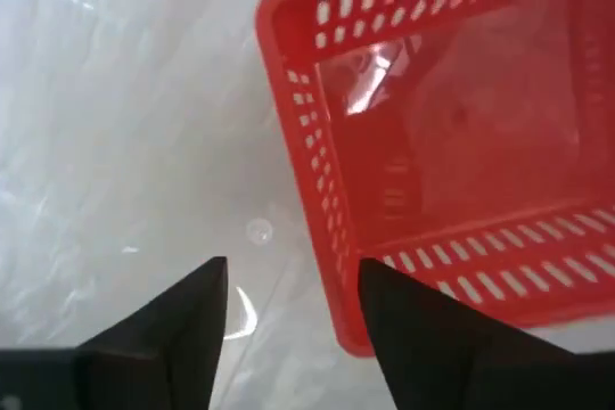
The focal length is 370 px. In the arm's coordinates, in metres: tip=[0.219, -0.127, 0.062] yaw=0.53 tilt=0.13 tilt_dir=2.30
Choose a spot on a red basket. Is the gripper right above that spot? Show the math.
Red basket: at (448, 100)
Where the gripper would land: (287, 222)
Offset right in the image ≈ 0.062 m
Offset up in the image ≈ 0.052 m
Image right, in the arm's axes = (cos(yaw), sin(yaw)) = (cos(0.53), sin(0.53)) = (0.863, 0.506)
Image up, in the arm's axes = (-sin(yaw), cos(yaw)) = (-0.506, 0.863)
Move = offset right · image right + offset up · image up = 0.062 · (0.863, 0.506) + 0.052 · (-0.506, 0.863) = (0.027, 0.076) m
Goal = tip + move = (0.219, -0.127) + (0.027, 0.076) = (0.246, -0.051) m
Distance to move = √(0.027² + 0.076²) = 0.081 m
Lined up (within 0.02 m)? 0.081 ≥ 0.02, so no
